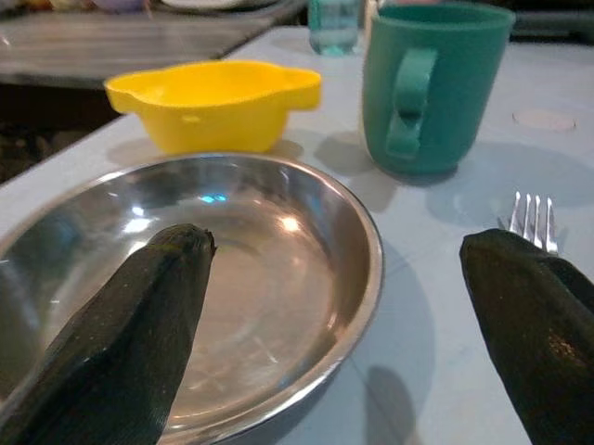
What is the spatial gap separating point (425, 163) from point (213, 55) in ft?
1.327

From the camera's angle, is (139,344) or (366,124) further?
(366,124)

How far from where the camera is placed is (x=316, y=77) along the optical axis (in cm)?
24.9

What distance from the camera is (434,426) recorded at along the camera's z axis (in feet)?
0.401

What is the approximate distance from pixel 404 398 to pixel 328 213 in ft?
0.274

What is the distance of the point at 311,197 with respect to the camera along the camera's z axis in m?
0.188

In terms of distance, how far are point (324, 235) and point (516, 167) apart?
0.166 meters

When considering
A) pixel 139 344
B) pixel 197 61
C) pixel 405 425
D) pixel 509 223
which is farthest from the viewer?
pixel 197 61

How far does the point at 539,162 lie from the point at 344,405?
9.00 inches

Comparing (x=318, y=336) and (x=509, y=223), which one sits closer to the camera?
(x=318, y=336)

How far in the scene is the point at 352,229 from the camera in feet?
0.532

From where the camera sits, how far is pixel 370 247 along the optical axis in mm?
146

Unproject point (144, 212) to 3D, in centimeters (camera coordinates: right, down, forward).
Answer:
(-8.1, -0.3, 19.9)

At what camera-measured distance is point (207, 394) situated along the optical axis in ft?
0.430

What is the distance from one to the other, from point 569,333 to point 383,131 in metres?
0.180

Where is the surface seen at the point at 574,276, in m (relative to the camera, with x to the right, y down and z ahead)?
(0.050, 0.011, 0.068)

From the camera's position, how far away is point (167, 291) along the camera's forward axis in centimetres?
7.0

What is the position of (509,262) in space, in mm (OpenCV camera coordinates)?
(44, 9, 77)

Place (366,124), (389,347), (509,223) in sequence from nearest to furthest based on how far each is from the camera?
1. (389,347)
2. (509,223)
3. (366,124)

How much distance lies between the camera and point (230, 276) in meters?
0.175

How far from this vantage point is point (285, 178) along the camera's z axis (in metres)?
0.199

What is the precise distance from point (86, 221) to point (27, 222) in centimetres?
2.4

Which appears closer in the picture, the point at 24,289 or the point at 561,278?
the point at 561,278
